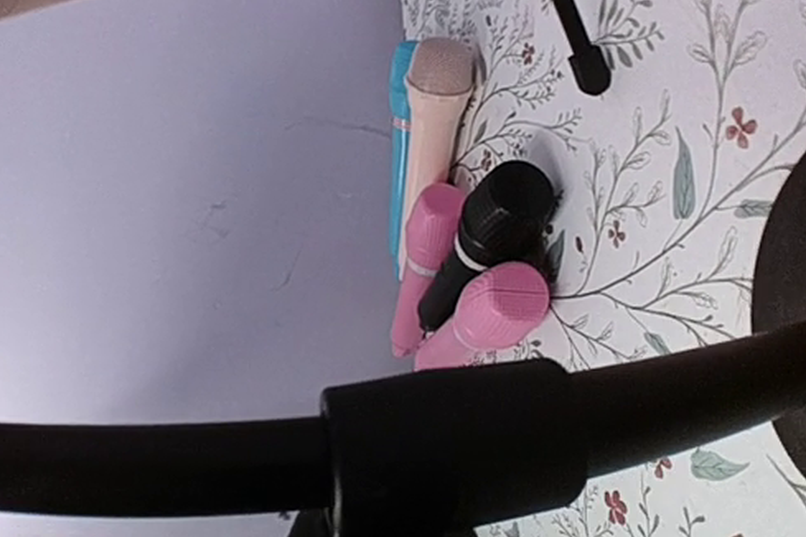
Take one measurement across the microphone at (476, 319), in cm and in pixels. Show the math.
Physical size ≈ 3.7 cm
Edges: (458, 301), (503, 347)
Size in pixels = √((503 - 458)² + (347 - 301)²) = 64 px
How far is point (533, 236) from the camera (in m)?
0.288
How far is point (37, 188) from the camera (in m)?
0.559
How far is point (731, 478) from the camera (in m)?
0.161
